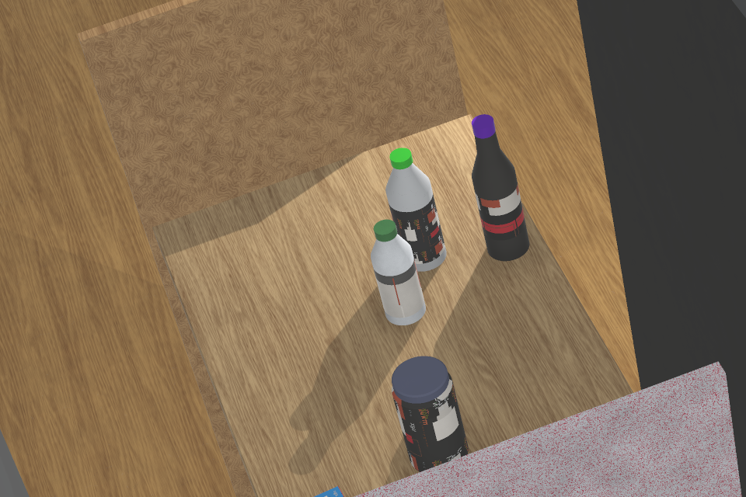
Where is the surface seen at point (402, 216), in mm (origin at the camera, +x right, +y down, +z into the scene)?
(40, -44, 3296)

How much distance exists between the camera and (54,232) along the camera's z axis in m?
5.04

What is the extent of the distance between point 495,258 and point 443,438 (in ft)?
1.32

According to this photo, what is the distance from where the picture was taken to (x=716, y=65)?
2928 mm

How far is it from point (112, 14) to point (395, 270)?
8.229 feet

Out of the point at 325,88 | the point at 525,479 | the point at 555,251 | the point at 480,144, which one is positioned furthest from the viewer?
the point at 555,251

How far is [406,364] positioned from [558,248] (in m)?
1.73

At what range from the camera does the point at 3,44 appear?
5573mm

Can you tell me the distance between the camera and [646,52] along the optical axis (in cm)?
324.1

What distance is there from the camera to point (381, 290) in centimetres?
326.2

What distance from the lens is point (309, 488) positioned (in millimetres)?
3104

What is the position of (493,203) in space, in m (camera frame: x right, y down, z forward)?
(0.165, -0.062, 3.273)

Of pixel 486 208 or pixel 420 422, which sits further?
pixel 486 208

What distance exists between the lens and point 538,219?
188.49 inches

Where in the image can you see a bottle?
(497,195)

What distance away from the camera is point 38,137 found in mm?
5290

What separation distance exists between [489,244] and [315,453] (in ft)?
1.35

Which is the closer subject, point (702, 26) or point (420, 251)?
point (702, 26)
